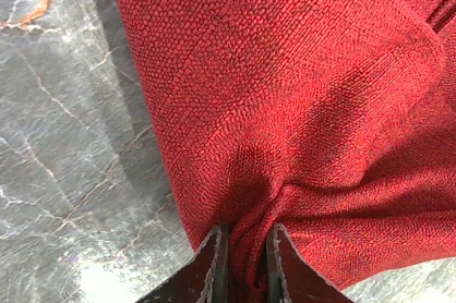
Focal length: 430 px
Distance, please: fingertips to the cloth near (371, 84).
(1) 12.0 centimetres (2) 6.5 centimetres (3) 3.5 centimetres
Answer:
2
